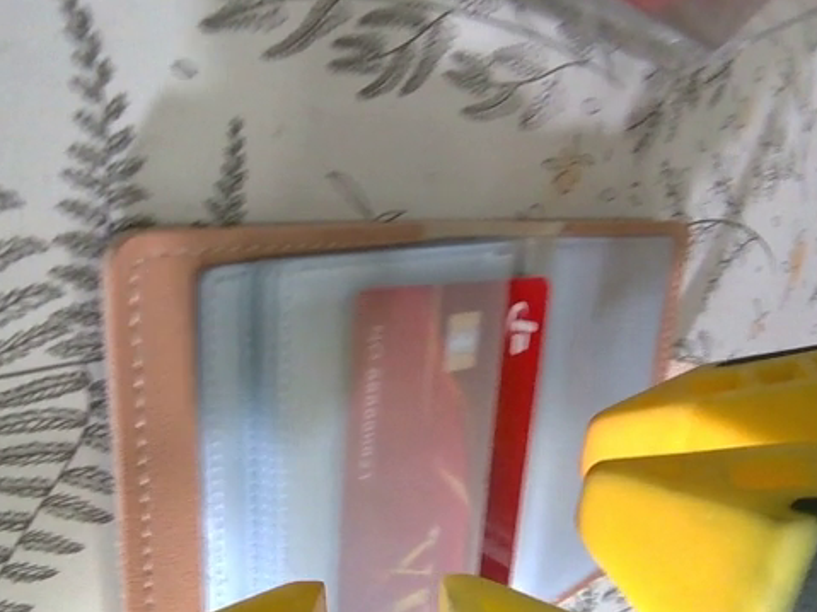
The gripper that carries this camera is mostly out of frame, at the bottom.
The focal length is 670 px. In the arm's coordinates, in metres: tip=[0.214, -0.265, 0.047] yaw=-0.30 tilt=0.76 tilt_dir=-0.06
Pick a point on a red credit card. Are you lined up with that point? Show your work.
Red credit card: at (427, 341)
Spot straight below the gripper: (278, 540)
Gap right in the image ≈ 0.032 m
Gap up in the image ≈ 0.029 m
Image right, in the arm's axes = (cos(yaw), sin(yaw)) = (cos(-0.30), sin(-0.30)) = (0.955, -0.296)
Image up, in the arm's axes = (-sin(yaw), cos(yaw)) = (0.296, 0.955)
Move = gap right * image right + gap up * image up = 0.032 * (0.955, -0.296) + 0.029 * (0.296, 0.955) = (0.039, 0.018) m
Target = tip + move = (0.214, -0.265) + (0.039, 0.018) = (0.253, -0.247) m
Distance to move = sqrt(0.039^2 + 0.018^2) = 0.043 m
Lined up (within 0.02 m)? 0.043 >= 0.02, so no
